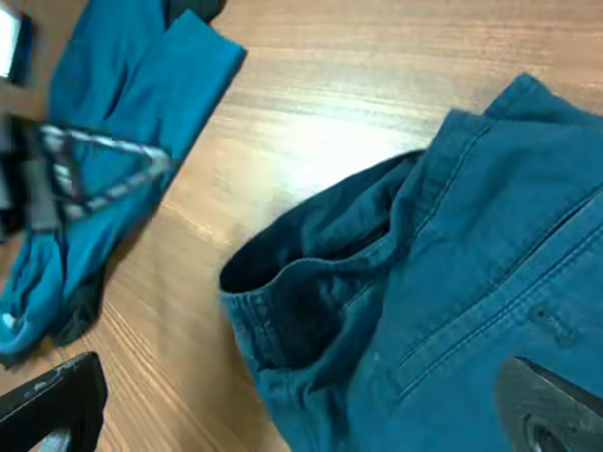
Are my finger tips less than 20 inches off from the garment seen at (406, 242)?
Yes

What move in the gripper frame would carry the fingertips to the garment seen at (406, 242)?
Right 2.2 inches, then down 1.5 inches, then forward 5.7 inches

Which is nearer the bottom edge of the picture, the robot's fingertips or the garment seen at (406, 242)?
The robot's fingertips

